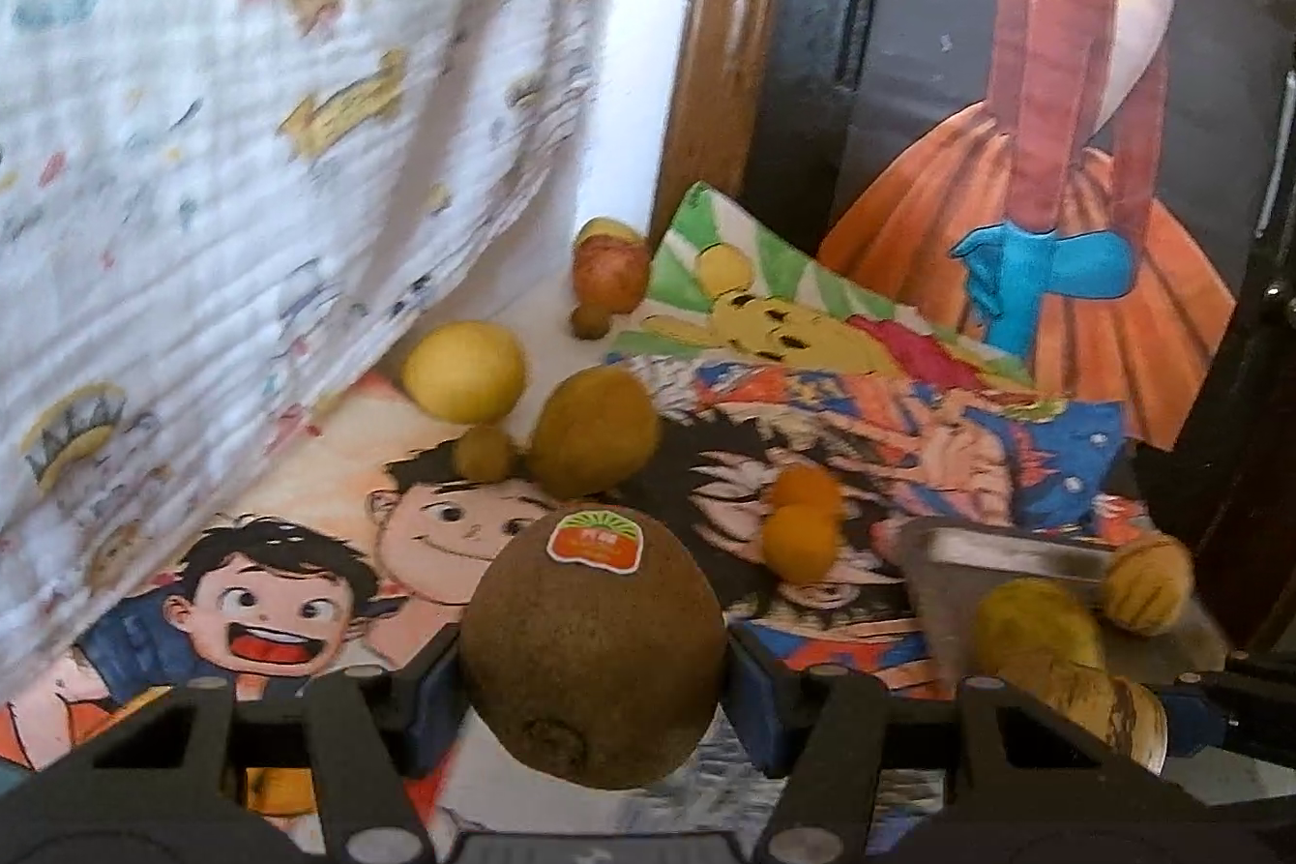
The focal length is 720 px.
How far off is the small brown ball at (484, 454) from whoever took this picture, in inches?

Close to 12.5 inches.

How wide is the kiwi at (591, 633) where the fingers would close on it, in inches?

roughly 1.9 inches

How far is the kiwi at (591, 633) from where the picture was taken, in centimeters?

About 12.0 centimeters from the camera.

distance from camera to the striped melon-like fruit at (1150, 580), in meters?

It's roughly 0.270 meters from the lens.

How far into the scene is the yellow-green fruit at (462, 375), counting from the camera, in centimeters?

34.5 centimeters from the camera.

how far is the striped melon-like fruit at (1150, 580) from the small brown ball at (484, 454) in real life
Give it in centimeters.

About 33.0 centimeters apart.

